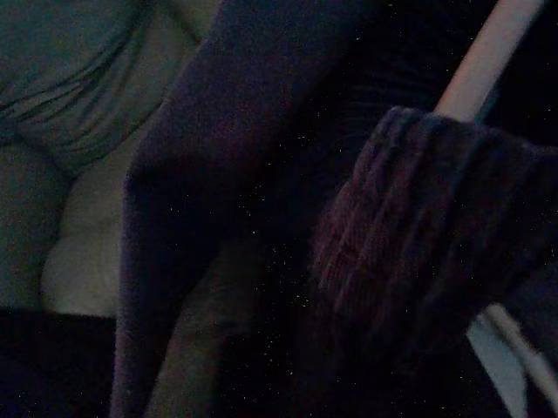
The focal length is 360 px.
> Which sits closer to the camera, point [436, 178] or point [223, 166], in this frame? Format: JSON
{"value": "point [436, 178]"}
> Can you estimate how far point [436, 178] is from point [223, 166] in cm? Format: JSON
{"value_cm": 4.2}
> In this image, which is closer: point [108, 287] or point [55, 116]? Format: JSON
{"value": "point [108, 287]"}
